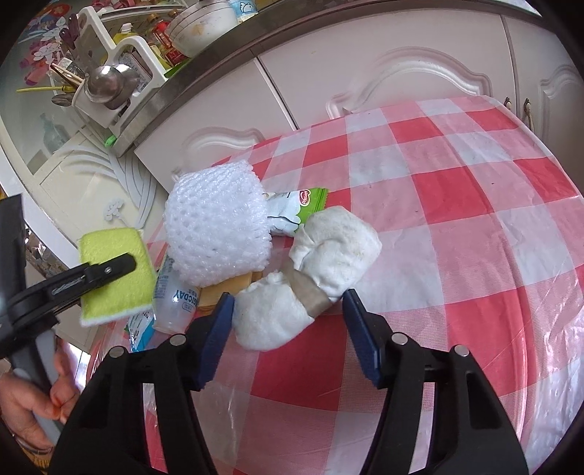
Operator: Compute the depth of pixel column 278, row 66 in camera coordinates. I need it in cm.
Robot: That's 25.9 centimeters.
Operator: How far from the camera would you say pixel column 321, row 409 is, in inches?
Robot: About 3.6 inches.
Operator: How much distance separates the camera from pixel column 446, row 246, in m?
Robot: About 0.112 meters.
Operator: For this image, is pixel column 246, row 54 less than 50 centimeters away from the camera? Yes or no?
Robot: yes
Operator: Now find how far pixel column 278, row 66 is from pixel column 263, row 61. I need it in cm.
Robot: It's about 2.4 centimeters.
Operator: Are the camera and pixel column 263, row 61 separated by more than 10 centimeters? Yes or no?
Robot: yes
